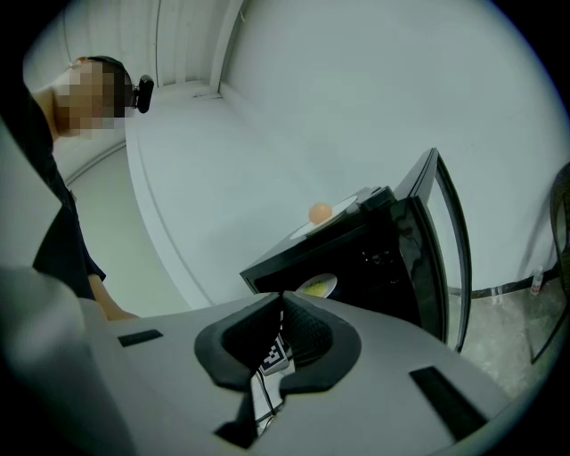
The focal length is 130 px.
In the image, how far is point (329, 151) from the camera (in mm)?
732

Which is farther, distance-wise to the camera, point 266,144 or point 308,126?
point 266,144

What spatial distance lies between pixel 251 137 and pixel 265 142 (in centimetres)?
15.8

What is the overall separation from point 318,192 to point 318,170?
15.4cm

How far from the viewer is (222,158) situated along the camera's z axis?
2.840ft

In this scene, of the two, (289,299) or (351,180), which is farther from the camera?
(351,180)

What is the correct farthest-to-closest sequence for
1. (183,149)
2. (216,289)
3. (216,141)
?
(216,141) > (183,149) > (216,289)

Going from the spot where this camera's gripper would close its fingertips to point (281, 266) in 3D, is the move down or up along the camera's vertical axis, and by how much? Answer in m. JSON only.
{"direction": "down", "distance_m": 0.033}

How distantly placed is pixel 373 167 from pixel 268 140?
0.80 metres

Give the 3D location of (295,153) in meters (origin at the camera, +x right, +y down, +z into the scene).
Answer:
(0.068, -0.518, 0.890)

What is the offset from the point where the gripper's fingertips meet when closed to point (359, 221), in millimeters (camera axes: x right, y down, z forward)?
(117, -60, 79)

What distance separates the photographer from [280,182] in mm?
1018

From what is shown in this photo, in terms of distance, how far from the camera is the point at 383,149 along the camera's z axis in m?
0.52

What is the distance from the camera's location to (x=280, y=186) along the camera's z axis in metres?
1.01

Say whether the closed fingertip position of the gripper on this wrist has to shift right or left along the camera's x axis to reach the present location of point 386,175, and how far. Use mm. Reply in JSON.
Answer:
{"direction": "right", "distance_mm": 531}

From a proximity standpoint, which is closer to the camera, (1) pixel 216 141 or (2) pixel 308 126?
(2) pixel 308 126

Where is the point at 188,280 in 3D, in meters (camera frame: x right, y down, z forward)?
(-0.507, 0.282, 0.585)

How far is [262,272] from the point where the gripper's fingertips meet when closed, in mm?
220

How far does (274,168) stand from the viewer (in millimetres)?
1033

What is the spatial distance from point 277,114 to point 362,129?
61.9cm

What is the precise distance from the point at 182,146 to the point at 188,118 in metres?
0.36

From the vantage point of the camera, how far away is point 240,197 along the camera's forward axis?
2.783ft

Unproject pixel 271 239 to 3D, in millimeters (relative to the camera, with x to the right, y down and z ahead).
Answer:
(-94, 84, 862)

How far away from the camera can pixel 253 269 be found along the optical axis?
0.32 metres

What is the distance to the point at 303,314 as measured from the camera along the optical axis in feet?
0.25

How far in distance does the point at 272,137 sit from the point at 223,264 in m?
0.97

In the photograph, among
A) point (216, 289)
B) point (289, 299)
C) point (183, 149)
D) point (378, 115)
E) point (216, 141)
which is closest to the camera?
point (289, 299)
